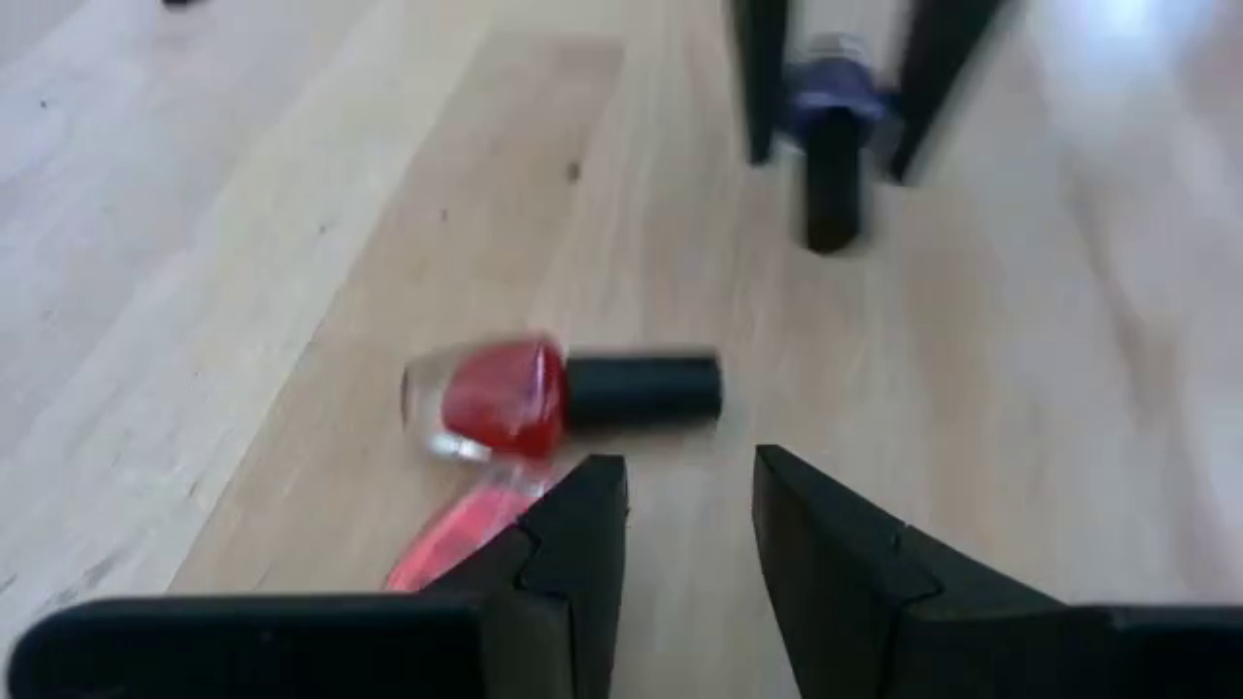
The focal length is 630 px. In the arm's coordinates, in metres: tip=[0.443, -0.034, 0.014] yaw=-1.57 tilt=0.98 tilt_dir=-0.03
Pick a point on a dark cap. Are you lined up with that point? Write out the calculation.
Dark cap: at (628, 391)
Spot straight below the gripper: (673, 508)
Offset right in the image ≈ -0.009 m
Offset up in the image ≈ 0.020 m
Image right, in the arm's axes = (cos(yaw), sin(yaw)) = (cos(-1.57), sin(-1.57)) = (0.001, -1.000)
Image up, in the arm's axes = (-sin(yaw), cos(yaw)) = (1.000, 0.001)
Move = offset right × image right + offset up × image up = -0.009 × (0.001, -1.000) + 0.020 × (1.000, 0.001) = (0.020, 0.009) m
Goal = tip + move = (0.443, -0.034) + (0.020, 0.009) = (0.463, -0.025) m
Distance to move = √(0.020² + 0.009²) = 0.022 m
Lined up (within 0.02 m)? 0.022 ≥ 0.02, so no
